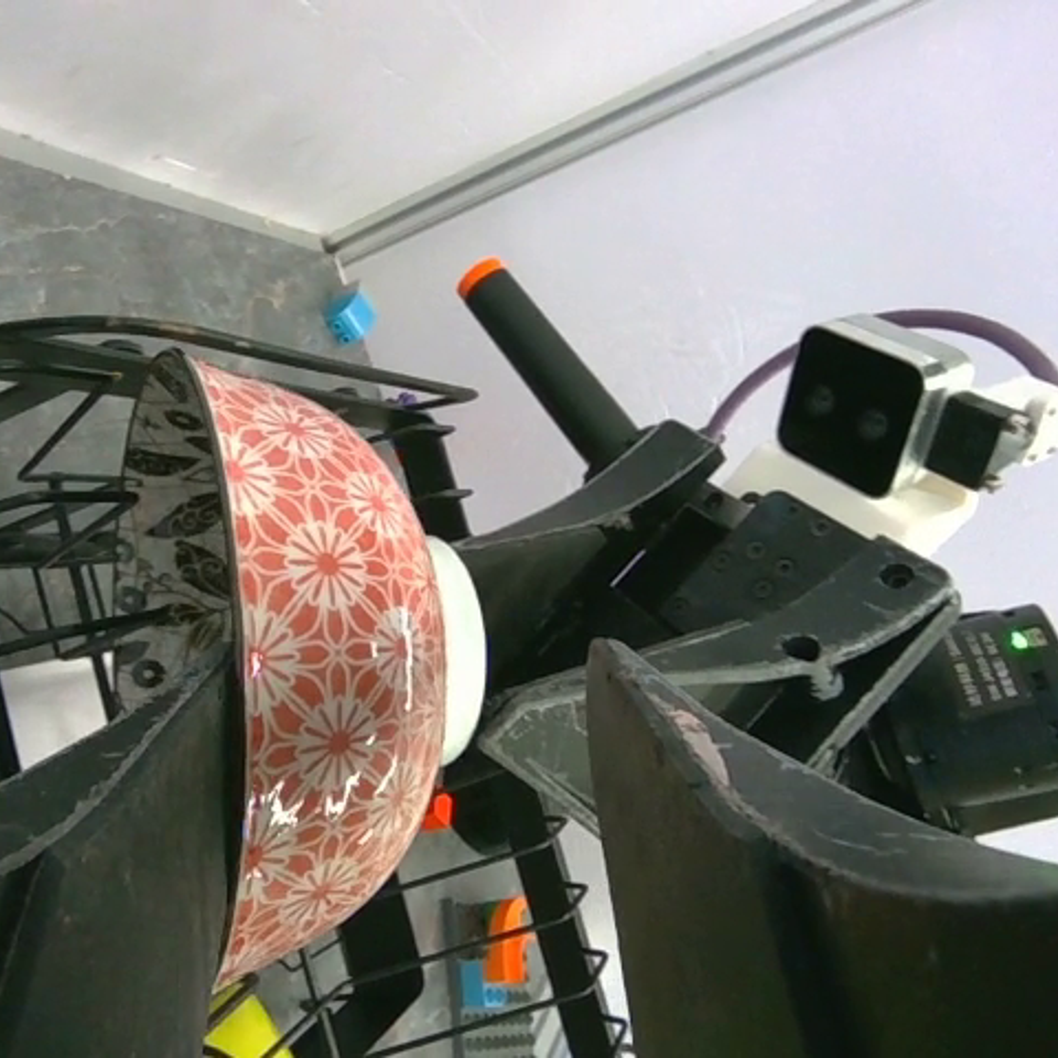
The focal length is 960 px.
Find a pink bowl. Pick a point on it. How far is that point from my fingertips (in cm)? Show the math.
Where the fingertips would meet: at (413, 652), depth: about 14.9 cm
Pink bowl: at (311, 583), depth: about 13.7 cm
Forward = object depth - fingertip depth = 13.7 - 14.9 = -1.2 cm
Right of the fingertips: about -1.4 cm
Down from the fingertips: about -1.1 cm
Total distance = sqrt(forward^2 + right^2 + down^2) = sqrt((-1.2)^2 + (-1.4)^2 + (-1.1)^2) = 2.1 cm
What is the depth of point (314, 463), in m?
0.15
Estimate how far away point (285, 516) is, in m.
0.14
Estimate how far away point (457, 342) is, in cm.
92.4
